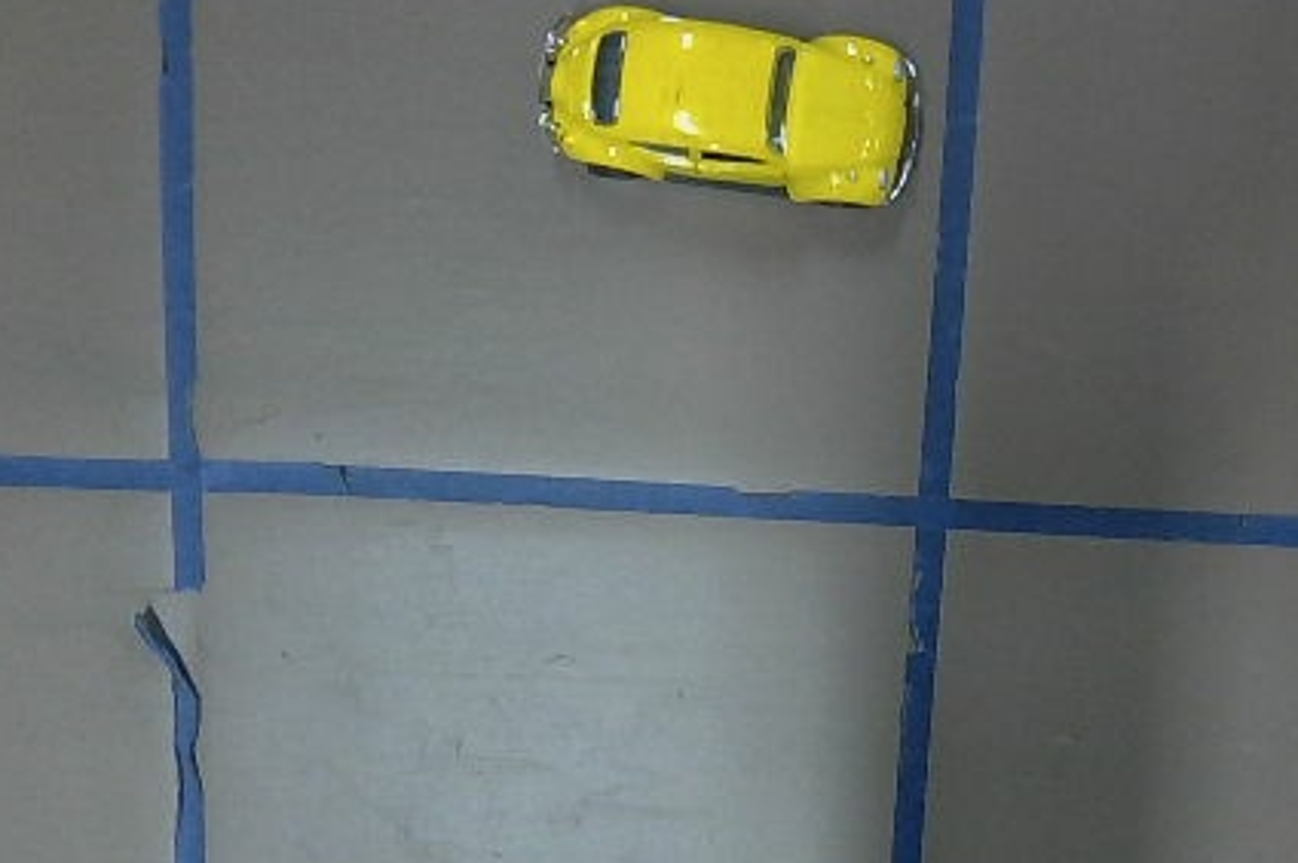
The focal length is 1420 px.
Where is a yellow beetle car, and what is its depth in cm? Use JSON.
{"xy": [656, 96], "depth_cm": 40.8}
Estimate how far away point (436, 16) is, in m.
0.430
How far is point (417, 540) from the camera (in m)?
0.457
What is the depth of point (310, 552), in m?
0.458
